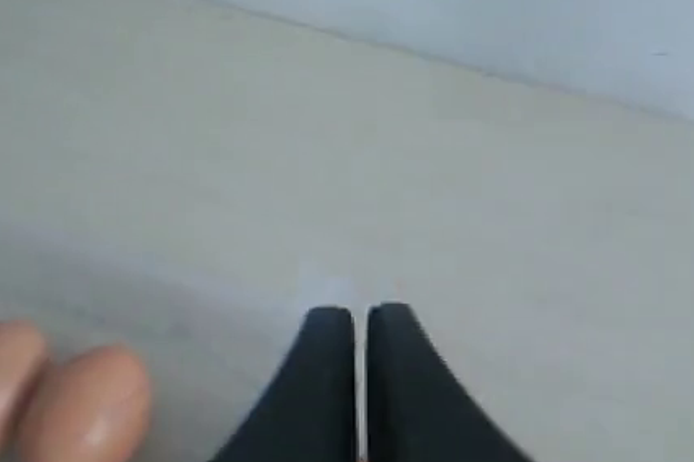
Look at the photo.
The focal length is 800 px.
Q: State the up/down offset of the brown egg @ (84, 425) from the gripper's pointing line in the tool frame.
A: down: 122 mm
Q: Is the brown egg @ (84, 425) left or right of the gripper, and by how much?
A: left: 94 mm
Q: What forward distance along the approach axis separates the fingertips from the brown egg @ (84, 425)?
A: 136 mm
